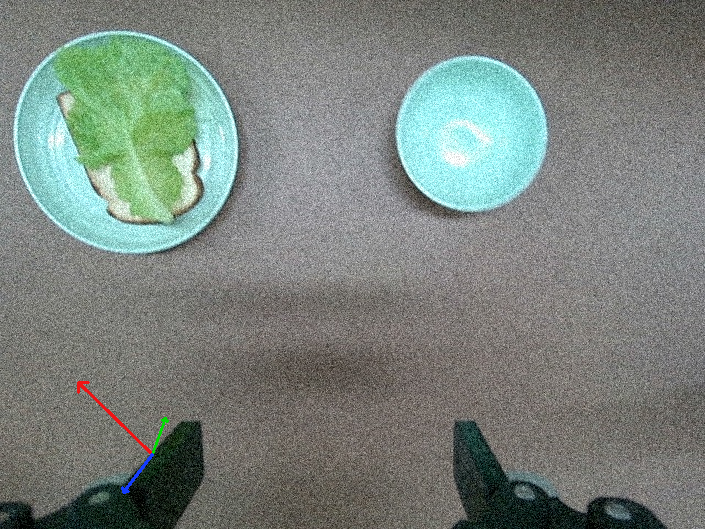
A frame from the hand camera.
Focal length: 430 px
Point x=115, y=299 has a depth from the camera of 43 centimetres.
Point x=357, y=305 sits 44 centimetres from the camera.
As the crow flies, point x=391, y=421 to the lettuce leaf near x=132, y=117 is 39 centimetres.
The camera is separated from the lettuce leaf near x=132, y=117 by 38 centimetres.
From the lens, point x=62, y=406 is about 44 centimetres away.
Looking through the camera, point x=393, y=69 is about 42 centimetres away.
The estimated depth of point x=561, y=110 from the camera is 43 centimetres.
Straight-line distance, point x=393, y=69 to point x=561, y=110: 18 centimetres.
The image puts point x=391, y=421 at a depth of 46 centimetres.
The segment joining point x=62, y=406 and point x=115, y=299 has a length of 13 centimetres.
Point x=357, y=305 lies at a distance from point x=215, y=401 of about 18 centimetres.
